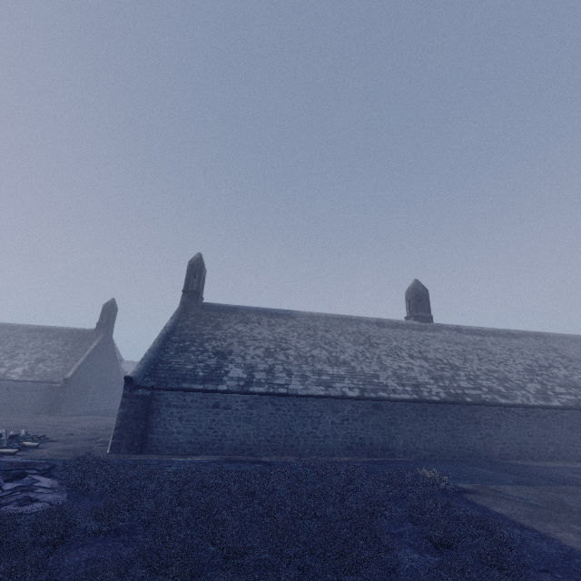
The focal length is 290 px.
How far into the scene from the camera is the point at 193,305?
2125 cm

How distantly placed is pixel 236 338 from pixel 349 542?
1408 centimetres

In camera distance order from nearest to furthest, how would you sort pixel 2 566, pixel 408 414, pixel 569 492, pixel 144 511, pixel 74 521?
pixel 2 566, pixel 74 521, pixel 144 511, pixel 569 492, pixel 408 414

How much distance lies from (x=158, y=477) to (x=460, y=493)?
973 cm

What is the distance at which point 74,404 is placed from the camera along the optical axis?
1149 inches

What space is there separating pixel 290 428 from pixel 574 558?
10.5 meters

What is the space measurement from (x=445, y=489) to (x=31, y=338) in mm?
40925

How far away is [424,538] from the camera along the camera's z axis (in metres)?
5.92

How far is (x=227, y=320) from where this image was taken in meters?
20.4

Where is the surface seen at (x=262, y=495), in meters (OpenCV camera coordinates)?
(-0.73, 5.38, 7.64)

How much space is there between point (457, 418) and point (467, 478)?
4884mm

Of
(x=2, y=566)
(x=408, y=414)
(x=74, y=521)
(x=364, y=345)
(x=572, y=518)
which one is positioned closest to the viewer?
(x=2, y=566)

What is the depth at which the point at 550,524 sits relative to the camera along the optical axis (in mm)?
7488

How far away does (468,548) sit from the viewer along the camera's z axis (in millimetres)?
5250

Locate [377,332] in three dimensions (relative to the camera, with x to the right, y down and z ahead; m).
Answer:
(6.61, 3.22, 22.16)

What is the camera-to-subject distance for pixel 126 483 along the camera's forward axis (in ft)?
27.1

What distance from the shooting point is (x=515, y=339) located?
2439cm

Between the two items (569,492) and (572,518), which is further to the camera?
(569,492)

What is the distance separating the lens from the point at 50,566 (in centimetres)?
432

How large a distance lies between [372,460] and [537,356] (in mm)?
17312

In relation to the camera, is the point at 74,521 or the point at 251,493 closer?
the point at 74,521

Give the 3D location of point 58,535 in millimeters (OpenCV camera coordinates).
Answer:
(-4288, 4523, 5371)

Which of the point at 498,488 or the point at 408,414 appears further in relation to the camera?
the point at 408,414
